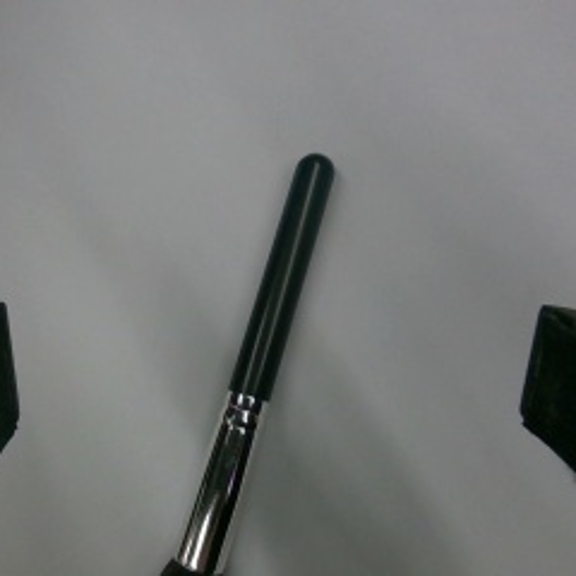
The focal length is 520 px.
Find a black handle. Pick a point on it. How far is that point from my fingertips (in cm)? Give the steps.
Where the fingertips would meet: at (263, 317), depth ≈ 11.2 cm
Black handle: at (267, 332), depth ≈ 14.3 cm
Forward = object depth - fingertip depth = 14.3 - 11.2 = 3.1 cm
Right of the fingertips ≈ 0.3 cm
Down from the fingertips ≈ 0.6 cm
Total distance = sqrt(forward^2 + right^2 + down^2) = sqrt(3.1^2 + 0.3^2 + 0.6^2) = 3.2 cm
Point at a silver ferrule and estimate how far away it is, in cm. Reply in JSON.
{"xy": [207, 541], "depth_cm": 13.4}
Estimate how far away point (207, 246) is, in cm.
16.1
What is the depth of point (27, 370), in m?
0.159
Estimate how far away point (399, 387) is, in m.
0.145
